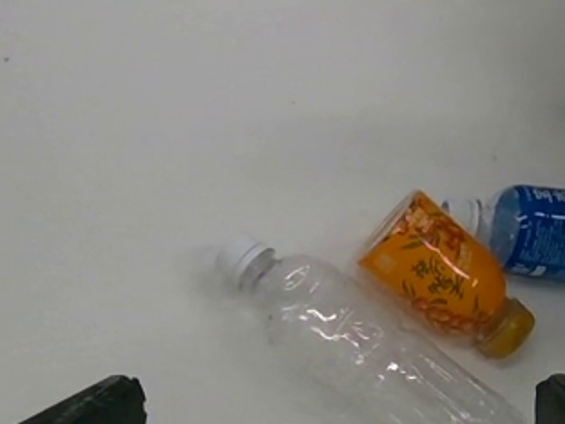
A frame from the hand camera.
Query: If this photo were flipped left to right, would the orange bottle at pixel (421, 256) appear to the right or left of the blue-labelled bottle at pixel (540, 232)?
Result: right
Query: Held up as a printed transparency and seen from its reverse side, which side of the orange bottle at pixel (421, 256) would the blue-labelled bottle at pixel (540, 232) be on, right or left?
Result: left
